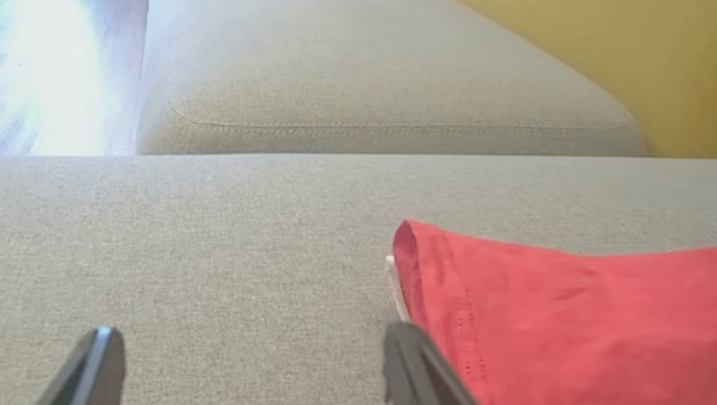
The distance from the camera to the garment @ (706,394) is 23.6 cm.
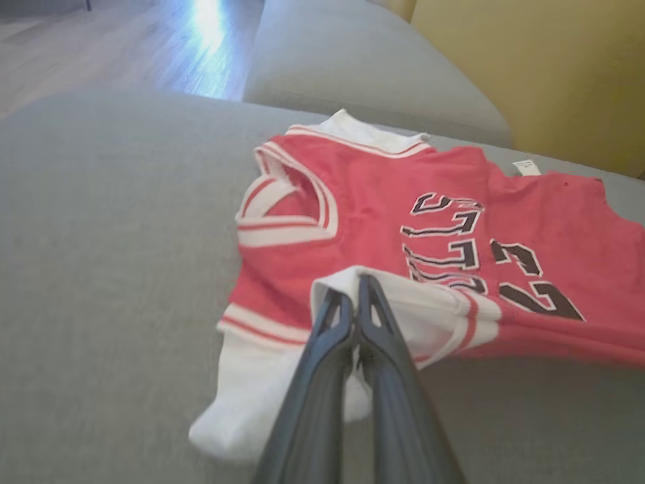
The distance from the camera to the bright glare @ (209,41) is 180.2 cm.
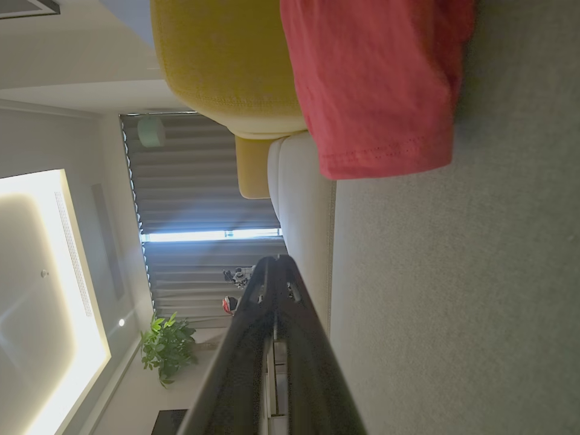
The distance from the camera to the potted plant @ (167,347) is 339.7 cm.
